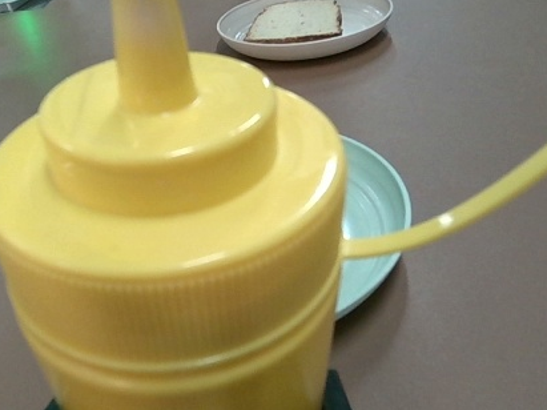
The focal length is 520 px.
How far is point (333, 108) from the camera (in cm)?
44.7
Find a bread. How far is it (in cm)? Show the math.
Location: (296, 21)
Endpoints: (252, 25), (340, 17)
Apparent span = sqrt((340 - 252)**2 + (25 - 17)**2) = 88 px
True span ~ 10.2 cm
Depth = focal length * true span / apparent span = 520 * 10.2 / 88 = 60.3 cm
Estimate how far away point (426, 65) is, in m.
0.491
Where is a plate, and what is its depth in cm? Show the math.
Location: (366, 8)
Endpoints: (221, 36), (392, 11)
Apparent span = sqrt((392 - 221)**2 + (36 - 11)**2) = 173 px
True span ~ 19.2 cm
Depth = focal length * true span / apparent span = 520 * 19.2 / 173 = 57.7 cm
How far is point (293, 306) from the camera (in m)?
0.080
